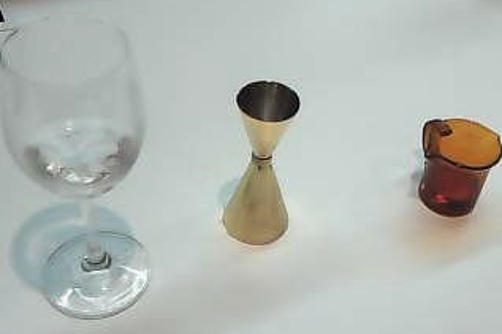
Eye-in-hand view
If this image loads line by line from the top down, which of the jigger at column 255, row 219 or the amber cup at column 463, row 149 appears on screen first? the amber cup
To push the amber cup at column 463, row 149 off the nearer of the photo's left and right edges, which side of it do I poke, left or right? left
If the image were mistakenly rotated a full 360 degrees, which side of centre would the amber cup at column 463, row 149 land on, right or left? right
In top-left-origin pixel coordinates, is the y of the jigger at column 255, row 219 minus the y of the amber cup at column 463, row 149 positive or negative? positive
